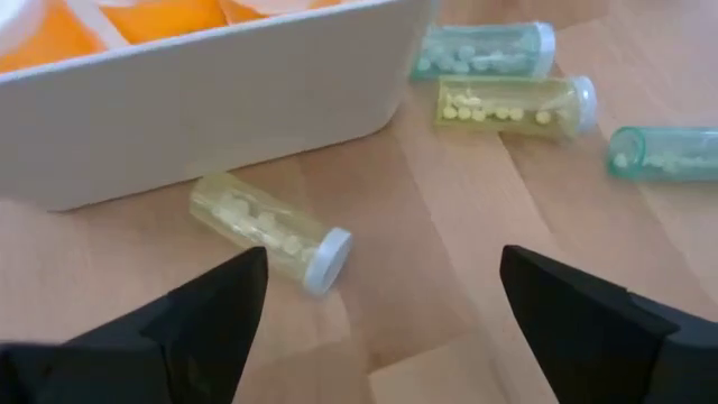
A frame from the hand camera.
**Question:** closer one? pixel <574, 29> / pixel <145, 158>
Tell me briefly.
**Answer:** Pixel <145, 158> sits closer.

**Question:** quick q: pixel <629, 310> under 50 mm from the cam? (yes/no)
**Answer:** no

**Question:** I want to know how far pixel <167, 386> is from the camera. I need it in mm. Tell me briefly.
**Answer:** Around 59 mm.

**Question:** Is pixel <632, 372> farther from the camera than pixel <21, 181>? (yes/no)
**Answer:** no

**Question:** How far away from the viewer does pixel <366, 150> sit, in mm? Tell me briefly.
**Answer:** Pixel <366, 150> sits about 169 mm away.

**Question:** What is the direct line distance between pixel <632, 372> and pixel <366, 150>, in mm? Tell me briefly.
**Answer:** About 126 mm apart.

